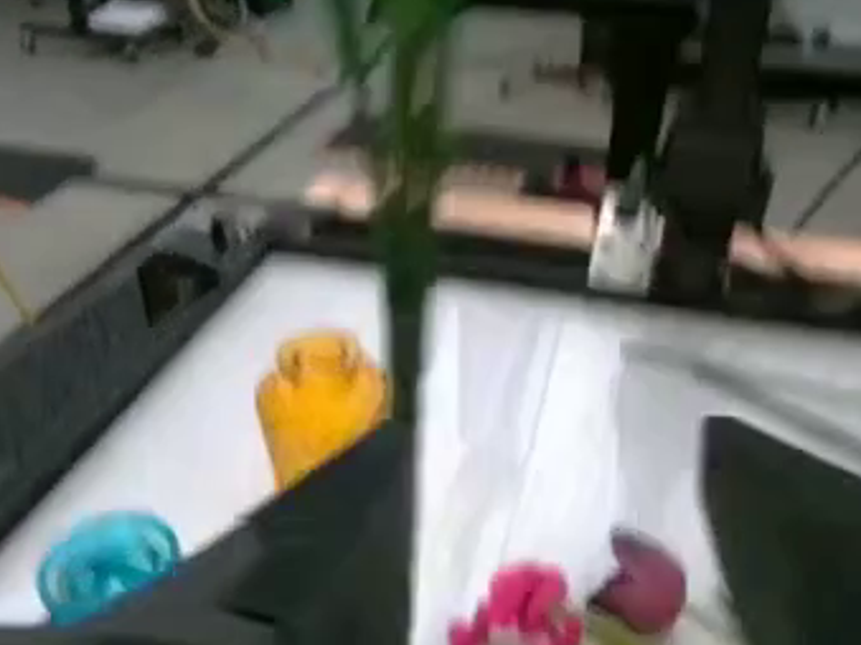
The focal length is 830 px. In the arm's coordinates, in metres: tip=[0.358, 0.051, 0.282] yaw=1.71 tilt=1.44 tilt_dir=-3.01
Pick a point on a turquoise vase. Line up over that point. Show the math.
Turquoise vase: pixel (110, 559)
Spot straight below the gripper: below the picture
Offset right in the picture ≈ -0.137 m
Offset up in the picture ≈ 0.131 m
Picture right, in the arm's axes = (cos(yaw), sin(yaw)) = (cos(1.71), sin(1.71)) = (-0.139, 0.990)
Picture up, in the arm's axes = (-sin(yaw), cos(yaw)) = (-0.990, -0.139)
Move = offset right × picture right + offset up × picture up = -0.137 × (-0.139, 0.990) + 0.131 × (-0.990, -0.139) = (-0.111, -0.154) m
Goal = tip + move = (0.358, 0.051) + (-0.111, -0.154) = (0.247, -0.103) m
Distance to move = √((-0.111)² + (-0.154)²) = 0.190 m
Lined up before the move (within 0.02 m)? 0.190 ≥ 0.02, so no
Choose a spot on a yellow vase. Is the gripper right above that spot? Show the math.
Yellow vase: pixel (323, 397)
Spot straight below the gripper: below the picture
Offset right in the picture ≈ -0.090 m
Offset up in the picture ≈ 0.291 m
Picture right, in the arm's axes = (cos(yaw), sin(yaw)) = (cos(1.71), sin(1.71)) = (-0.139, 0.990)
Picture up, in the arm's axes = (-sin(yaw), cos(yaw)) = (-0.990, -0.139)
Move = offset right × picture right + offset up × picture up = -0.090 × (-0.139, 0.990) + 0.291 × (-0.990, -0.139) = (-0.276, -0.130) m
Goal = tip + move = (0.358, 0.051) + (-0.276, -0.130) = (0.082, -0.079) m
Distance to move = √((-0.276)² + (-0.130)²) = 0.305 m
Lined up (within 0.02 m)? 0.305 ≥ 0.02, so no
